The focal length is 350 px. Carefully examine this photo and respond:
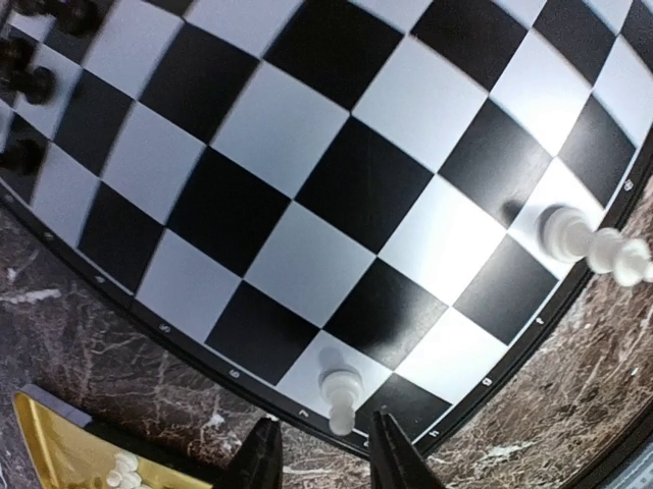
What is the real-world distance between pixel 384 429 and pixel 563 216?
87mm

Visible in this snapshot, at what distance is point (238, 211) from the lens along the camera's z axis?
0.109 metres

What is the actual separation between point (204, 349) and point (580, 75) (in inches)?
6.68

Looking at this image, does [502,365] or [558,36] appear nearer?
[558,36]

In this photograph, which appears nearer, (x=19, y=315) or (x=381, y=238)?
(x=381, y=238)

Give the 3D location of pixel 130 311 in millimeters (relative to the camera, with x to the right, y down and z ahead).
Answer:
(-73, 26, 122)

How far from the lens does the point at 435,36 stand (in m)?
0.091

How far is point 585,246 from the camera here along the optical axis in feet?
0.278

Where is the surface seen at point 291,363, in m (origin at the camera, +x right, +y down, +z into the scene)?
(-0.009, 0.042, 0.121)

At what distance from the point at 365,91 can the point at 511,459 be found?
19.9 centimetres

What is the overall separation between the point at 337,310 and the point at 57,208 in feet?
0.382

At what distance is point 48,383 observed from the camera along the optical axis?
0.525 ft

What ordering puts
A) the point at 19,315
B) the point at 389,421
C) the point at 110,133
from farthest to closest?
the point at 19,315 → the point at 110,133 → the point at 389,421

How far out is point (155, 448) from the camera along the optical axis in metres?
0.158

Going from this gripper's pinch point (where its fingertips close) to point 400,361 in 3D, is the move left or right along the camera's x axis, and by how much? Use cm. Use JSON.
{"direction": "right", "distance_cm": 2.7}

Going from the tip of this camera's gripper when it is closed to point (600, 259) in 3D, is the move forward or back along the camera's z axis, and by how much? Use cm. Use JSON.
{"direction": "back", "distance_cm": 1.7}

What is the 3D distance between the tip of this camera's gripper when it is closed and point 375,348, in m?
0.036

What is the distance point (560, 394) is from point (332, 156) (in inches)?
6.38

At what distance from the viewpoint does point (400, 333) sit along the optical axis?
11.5 centimetres

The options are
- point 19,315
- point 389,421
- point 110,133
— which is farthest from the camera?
point 19,315

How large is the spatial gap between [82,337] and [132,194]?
0.094 metres

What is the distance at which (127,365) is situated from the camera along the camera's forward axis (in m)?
0.148

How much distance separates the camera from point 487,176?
0.100 metres

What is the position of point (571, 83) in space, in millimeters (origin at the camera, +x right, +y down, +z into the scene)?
(87, -56, 89)

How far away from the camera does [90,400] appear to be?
15.9 cm

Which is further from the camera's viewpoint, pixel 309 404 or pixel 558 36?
pixel 309 404

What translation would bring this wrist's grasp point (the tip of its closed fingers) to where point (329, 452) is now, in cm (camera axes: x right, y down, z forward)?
(0.3, 4.9, 6.0)
